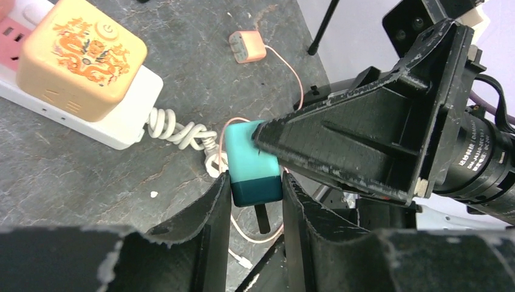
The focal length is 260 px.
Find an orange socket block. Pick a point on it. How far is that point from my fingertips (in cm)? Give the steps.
Where the fingertips would meet: pixel (258, 179), depth ≈ 14.9 cm
Orange socket block: pixel (82, 55), depth ≈ 16.0 cm
Forward = object depth - fingertip depth = 16.0 - 14.9 = 1.1 cm
Right of the fingertips ≈ -10.8 cm
Down from the fingertips ≈ -7.5 cm
Distance = √(forward² + right² + down²) = √(1.1² + (-10.8)² + (-7.5)²) = 13.2 cm
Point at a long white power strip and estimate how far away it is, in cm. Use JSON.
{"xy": [116, 131], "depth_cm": 22.2}
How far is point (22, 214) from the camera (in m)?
0.192
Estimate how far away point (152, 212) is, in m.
0.260
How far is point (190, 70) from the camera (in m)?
0.326
